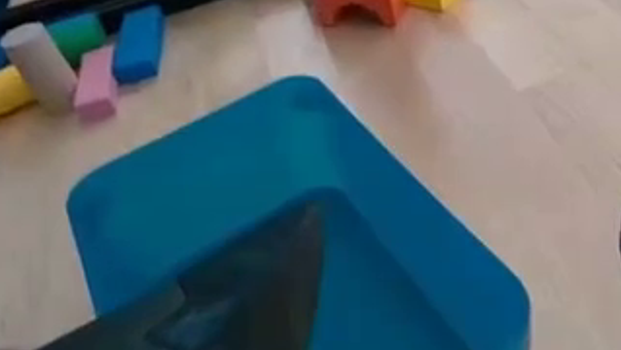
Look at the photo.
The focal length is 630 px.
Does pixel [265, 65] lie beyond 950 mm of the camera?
No
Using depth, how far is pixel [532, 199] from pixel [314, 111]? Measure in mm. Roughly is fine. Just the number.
117
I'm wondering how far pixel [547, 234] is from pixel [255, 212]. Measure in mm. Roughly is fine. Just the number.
151
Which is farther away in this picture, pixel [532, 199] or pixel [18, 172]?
pixel [18, 172]
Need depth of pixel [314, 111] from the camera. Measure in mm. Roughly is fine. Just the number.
319
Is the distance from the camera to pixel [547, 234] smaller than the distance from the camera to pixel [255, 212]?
Yes
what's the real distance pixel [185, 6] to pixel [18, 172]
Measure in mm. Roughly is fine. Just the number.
199
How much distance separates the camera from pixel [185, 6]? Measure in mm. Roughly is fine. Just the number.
556
